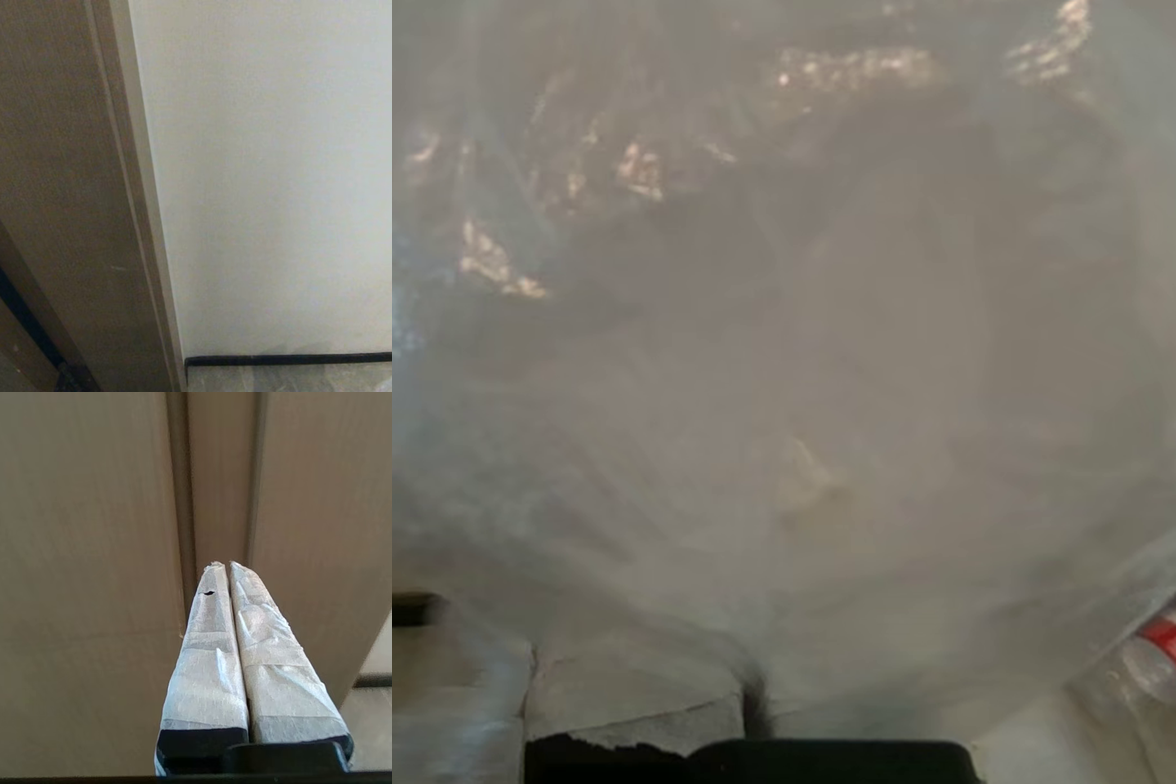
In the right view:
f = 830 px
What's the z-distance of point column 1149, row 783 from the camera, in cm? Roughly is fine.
74 centimeters

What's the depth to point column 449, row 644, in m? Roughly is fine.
0.78 meters

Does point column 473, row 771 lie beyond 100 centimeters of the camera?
no

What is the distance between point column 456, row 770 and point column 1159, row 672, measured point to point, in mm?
626 millimeters

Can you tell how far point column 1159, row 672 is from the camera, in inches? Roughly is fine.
31 inches

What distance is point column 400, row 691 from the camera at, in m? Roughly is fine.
0.75 meters

